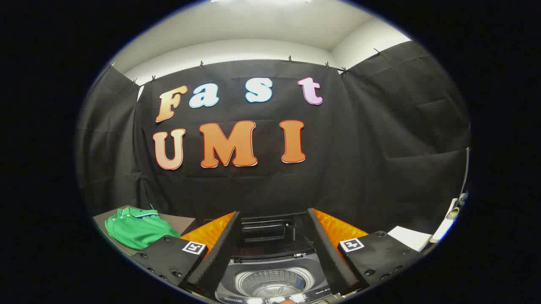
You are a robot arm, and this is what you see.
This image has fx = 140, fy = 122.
[request] If I'm looking through this camera, how far away is pixel (318,201)? A rough figure will do.
[reply] Around 95 centimetres.
[request] I want to know how far the small table at pixel (179,221) is from pixel (314,146). A rough figure will do.
[reply] Around 95 centimetres.
[request] Next: pixel (200,126) or the small table at pixel (179,221), which is closer to the camera?
[reply] The small table at pixel (179,221).
[request] From where this photo was taken, how far away is pixel (314,146)? A rough figure will do.
[reply] Around 96 centimetres.
